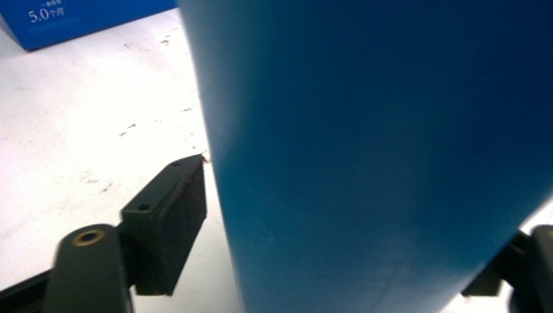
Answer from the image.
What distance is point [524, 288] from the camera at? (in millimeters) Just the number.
65
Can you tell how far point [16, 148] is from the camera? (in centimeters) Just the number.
20.5
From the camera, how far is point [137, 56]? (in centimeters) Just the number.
29.7
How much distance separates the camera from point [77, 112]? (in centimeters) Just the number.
23.3
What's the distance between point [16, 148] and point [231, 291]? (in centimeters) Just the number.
19.3
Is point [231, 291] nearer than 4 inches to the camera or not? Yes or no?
No.
